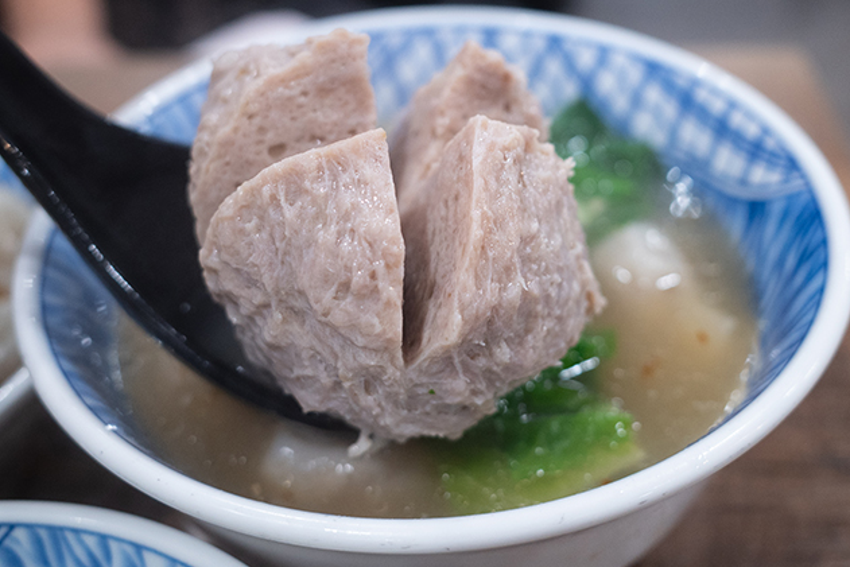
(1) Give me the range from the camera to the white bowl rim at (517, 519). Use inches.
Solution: 5.4
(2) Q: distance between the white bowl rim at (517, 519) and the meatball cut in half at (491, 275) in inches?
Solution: 1.3
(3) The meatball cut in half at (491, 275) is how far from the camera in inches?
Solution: 5.6
